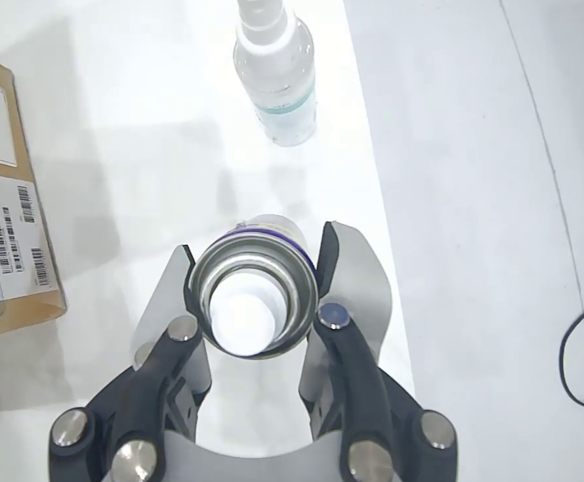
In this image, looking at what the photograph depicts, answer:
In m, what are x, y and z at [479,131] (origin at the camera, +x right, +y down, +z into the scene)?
(0.439, -0.252, 0.753)

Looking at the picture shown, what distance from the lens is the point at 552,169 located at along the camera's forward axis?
74.7cm

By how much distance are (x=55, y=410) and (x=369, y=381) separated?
0.336 m

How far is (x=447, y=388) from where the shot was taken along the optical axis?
78.9 centimetres

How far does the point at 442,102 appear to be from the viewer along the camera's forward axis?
2.477 feet

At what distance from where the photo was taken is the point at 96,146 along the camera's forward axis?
0.254 meters

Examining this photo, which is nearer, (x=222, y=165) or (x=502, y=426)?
(x=222, y=165)

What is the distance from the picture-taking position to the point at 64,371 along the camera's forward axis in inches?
10.64

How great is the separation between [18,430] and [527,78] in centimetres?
108.8

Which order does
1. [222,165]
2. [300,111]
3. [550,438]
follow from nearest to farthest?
[300,111] → [222,165] → [550,438]

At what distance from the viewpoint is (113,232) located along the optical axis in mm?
256

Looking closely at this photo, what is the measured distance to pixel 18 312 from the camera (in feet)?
0.746

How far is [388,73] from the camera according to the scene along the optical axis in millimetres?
763

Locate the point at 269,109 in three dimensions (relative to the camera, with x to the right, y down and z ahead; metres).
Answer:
(-0.013, -0.069, 0.168)

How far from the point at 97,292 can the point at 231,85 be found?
8.12 inches

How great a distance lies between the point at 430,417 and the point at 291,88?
139mm

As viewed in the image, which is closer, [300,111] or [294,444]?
[300,111]
